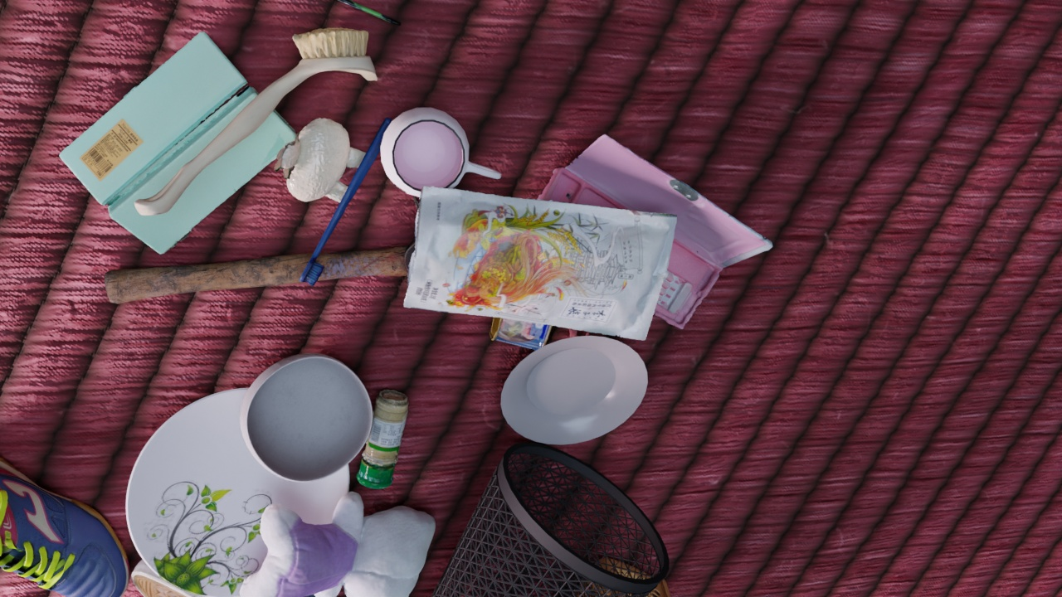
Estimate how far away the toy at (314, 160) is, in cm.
76.2
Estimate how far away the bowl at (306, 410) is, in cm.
81.8
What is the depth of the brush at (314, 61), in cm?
70.6
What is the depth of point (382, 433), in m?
0.84
